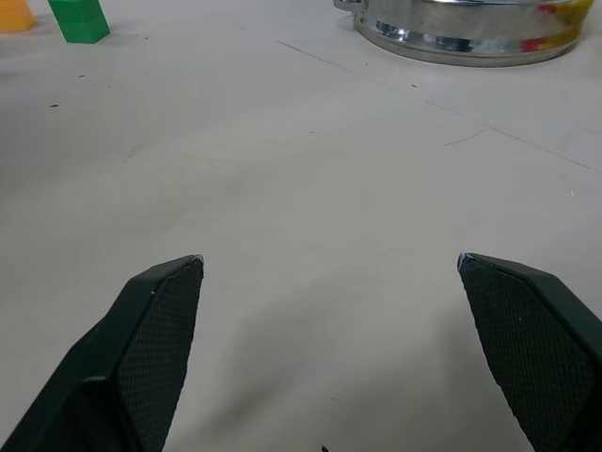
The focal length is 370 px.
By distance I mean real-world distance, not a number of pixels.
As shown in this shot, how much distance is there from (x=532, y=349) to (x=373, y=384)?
0.171 feet

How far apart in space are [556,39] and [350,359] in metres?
0.344

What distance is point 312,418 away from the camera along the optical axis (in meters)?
0.107

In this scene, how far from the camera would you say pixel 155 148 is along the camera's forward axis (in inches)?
8.72

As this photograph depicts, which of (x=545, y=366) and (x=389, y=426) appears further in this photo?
(x=389, y=426)

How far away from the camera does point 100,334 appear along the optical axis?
6.3 centimetres

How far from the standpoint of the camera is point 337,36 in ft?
1.181

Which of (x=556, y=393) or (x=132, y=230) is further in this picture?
(x=132, y=230)

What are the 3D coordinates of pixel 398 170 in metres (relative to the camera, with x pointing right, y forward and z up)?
(0.054, 0.198, 0.029)

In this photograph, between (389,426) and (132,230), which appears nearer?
(389,426)

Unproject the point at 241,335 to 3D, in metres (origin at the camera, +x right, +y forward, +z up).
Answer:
(-0.019, 0.124, -0.036)

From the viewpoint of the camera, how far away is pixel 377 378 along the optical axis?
113 mm

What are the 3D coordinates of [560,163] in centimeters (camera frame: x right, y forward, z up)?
(14.1, 19.9, 3.4)

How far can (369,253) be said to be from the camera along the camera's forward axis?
0.508ft

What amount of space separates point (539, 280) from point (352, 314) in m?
0.067

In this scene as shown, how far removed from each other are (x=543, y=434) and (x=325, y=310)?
0.244ft

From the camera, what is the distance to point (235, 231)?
16.8cm

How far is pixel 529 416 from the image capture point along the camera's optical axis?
73 mm

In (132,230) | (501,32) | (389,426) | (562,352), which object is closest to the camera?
(562,352)

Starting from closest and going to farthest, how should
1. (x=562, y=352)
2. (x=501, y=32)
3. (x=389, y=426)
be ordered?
(x=562, y=352), (x=389, y=426), (x=501, y=32)

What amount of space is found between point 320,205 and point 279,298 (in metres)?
0.058

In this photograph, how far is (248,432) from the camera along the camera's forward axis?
0.104m

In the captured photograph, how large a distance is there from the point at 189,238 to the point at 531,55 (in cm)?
32.0
